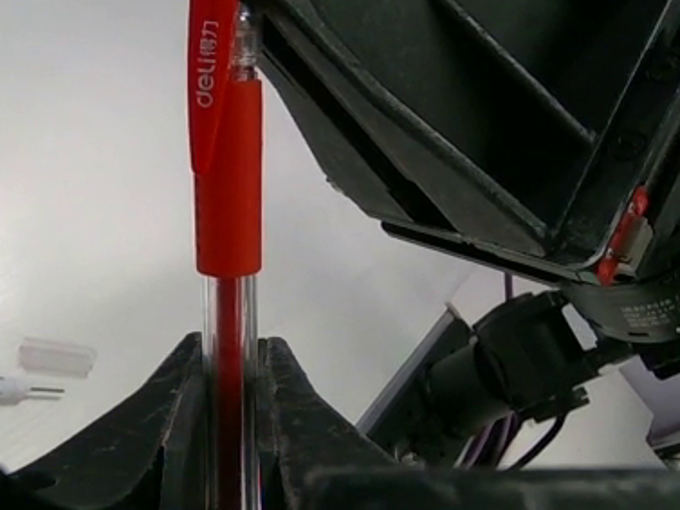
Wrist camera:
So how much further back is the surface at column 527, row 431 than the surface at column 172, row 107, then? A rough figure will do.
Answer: 10 centimetres
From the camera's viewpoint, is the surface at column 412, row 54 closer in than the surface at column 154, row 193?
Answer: Yes
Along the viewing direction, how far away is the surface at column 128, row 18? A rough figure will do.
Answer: 59 centimetres
